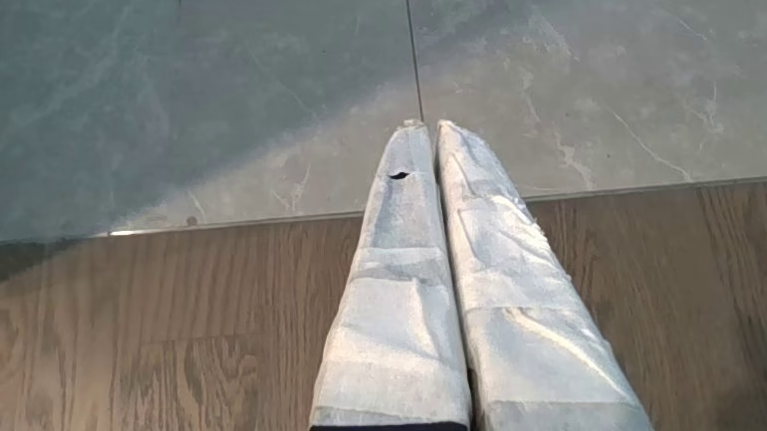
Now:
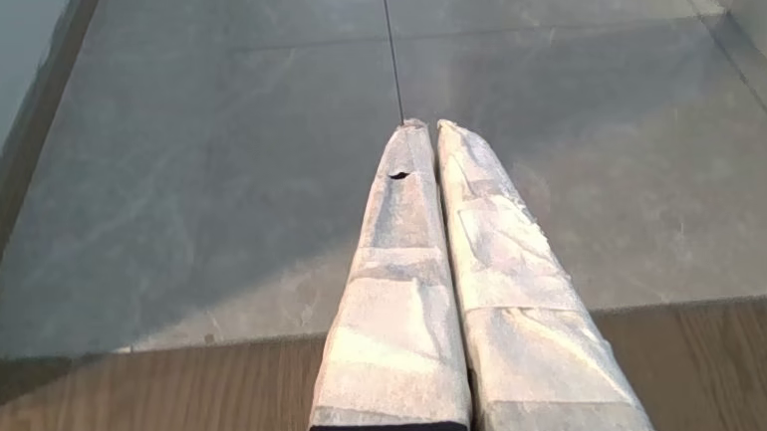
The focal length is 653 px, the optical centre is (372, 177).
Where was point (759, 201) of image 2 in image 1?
out of view
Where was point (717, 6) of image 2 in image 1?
out of view
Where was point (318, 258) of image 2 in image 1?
[307, 129]
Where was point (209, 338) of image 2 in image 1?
[192, 221]
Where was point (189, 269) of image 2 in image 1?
[165, 142]
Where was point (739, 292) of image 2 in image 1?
out of view
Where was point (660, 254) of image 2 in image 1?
[688, 125]
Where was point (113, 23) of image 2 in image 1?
out of view
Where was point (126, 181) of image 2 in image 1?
[86, 38]
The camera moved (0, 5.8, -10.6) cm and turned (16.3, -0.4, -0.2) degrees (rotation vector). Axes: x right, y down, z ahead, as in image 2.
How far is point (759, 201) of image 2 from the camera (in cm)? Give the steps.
Match in image 1: out of view, so can't triangulate
Estimated depth ~ 94.3 cm
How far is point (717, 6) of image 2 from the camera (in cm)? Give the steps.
Match in image 1: out of view, so can't triangulate
Estimated depth ~ 127.2 cm
